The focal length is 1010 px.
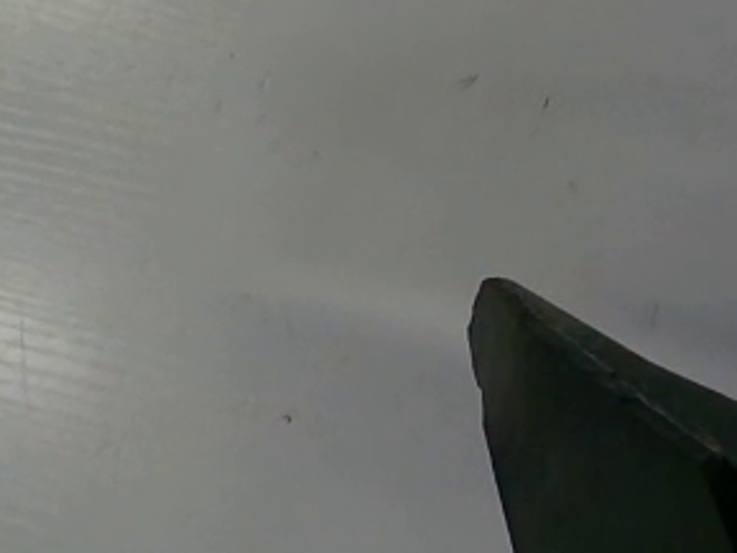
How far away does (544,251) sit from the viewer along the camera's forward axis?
26.3 cm

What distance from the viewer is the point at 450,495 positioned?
274 millimetres

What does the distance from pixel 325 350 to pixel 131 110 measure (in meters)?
0.081

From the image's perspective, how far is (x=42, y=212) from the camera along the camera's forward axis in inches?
10.27

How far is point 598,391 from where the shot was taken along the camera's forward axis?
0.346 feet

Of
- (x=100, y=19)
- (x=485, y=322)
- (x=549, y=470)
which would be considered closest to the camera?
(x=549, y=470)

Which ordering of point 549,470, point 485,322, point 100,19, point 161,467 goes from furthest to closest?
point 161,467 → point 100,19 → point 485,322 → point 549,470

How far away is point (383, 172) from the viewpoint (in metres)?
0.260

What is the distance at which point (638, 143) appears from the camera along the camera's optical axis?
259 mm

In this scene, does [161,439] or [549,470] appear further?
[161,439]

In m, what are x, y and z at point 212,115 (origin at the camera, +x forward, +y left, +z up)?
(0.257, 0.041, 0.042)

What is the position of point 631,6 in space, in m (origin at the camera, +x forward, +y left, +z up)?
(0.253, -0.064, 0.067)

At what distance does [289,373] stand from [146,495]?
2.07 inches

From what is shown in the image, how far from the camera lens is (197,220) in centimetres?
26.2

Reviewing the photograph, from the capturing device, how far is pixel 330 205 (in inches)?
10.28

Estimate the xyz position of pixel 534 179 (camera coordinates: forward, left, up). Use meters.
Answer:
(0.260, -0.041, 0.025)

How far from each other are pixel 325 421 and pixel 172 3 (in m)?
0.117

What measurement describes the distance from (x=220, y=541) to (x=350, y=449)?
44 mm

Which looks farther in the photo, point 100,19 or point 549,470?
point 100,19

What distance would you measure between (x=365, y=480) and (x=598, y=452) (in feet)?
0.568

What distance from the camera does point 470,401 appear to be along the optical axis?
27.0cm

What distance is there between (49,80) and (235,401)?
9.9 centimetres
